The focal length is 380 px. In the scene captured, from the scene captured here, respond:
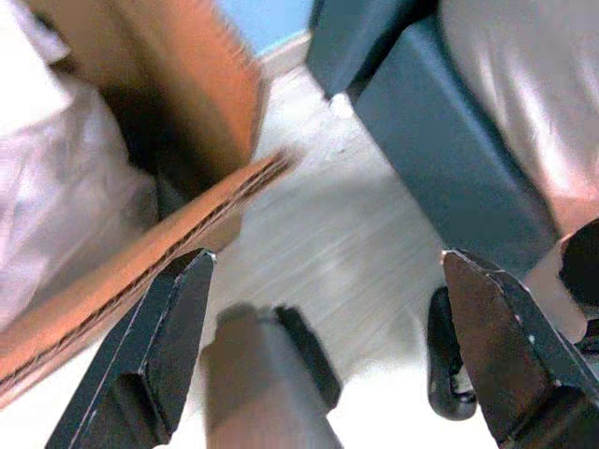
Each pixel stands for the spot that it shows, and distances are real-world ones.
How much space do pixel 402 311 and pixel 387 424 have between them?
16.9 cm

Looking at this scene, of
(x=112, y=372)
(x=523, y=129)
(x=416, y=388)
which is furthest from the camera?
(x=416, y=388)

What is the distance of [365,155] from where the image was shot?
2.130 ft

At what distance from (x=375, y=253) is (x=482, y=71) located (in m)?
0.31

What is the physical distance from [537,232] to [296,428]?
396mm

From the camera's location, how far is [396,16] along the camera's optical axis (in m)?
0.47

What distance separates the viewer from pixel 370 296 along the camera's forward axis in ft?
1.97

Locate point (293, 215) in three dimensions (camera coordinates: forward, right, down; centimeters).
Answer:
(60.2, -1.5, -0.9)

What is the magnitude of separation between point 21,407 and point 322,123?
59.1 centimetres

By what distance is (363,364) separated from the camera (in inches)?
22.63

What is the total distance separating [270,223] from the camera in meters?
0.59

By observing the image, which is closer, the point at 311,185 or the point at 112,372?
the point at 112,372

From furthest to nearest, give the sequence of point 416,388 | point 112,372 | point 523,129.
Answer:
point 416,388 > point 523,129 > point 112,372

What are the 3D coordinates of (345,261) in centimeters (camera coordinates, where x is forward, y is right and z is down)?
(60.4, 6.9, 6.4)

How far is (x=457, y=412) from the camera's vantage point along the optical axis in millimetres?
553

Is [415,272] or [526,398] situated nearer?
[526,398]

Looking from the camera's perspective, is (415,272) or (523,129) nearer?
(523,129)

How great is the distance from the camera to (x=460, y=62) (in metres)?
0.43

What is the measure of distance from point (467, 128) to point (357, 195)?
0.22 m

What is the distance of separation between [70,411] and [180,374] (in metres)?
0.02

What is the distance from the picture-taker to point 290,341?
0.24 m

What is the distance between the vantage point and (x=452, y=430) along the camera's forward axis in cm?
57.5

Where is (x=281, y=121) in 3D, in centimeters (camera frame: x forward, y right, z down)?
(62.8, -3.6, -16.7)
